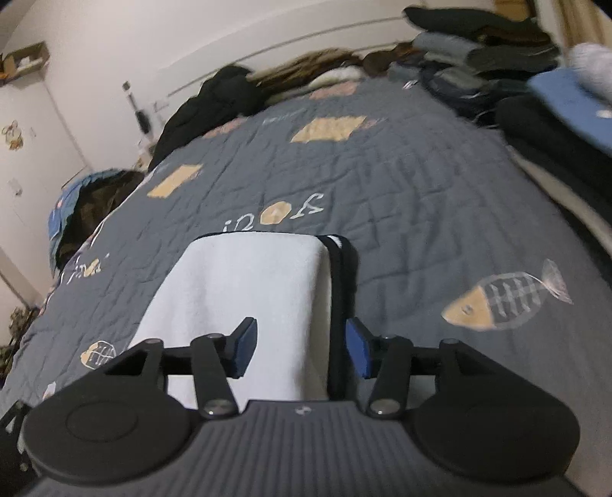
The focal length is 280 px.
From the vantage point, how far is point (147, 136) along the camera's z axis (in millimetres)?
1761

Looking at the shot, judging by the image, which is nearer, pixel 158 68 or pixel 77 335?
pixel 77 335

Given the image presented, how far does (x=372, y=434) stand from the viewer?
0.149 ft

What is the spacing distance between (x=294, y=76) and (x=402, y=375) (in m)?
1.447

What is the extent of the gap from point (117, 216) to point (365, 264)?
975 millimetres

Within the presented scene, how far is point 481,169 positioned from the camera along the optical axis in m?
0.362

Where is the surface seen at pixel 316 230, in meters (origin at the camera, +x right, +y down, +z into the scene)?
(0.020, -0.036, 0.400)

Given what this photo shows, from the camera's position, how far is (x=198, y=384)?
0.209ft

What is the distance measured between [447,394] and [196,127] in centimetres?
153.8

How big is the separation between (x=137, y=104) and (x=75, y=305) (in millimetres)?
1763

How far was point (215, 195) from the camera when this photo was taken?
643 mm

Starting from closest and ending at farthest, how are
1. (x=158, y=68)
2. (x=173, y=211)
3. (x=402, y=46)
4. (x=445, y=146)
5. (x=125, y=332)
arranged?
(x=125, y=332)
(x=445, y=146)
(x=173, y=211)
(x=402, y=46)
(x=158, y=68)

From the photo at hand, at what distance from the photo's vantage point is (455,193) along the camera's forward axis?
1.145 feet

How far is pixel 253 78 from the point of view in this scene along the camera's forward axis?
47.81 inches

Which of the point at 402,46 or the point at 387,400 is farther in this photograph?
the point at 402,46

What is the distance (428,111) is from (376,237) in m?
0.514

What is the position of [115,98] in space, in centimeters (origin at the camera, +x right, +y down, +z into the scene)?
(-140.6, -118.7, 155.5)

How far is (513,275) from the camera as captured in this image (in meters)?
0.223

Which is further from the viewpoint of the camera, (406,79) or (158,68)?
(158,68)

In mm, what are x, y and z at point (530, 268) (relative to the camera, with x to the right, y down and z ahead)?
(230, 13, 217)

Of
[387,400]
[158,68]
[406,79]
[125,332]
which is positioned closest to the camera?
[387,400]

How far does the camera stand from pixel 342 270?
11.57 inches

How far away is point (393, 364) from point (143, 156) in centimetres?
210.7
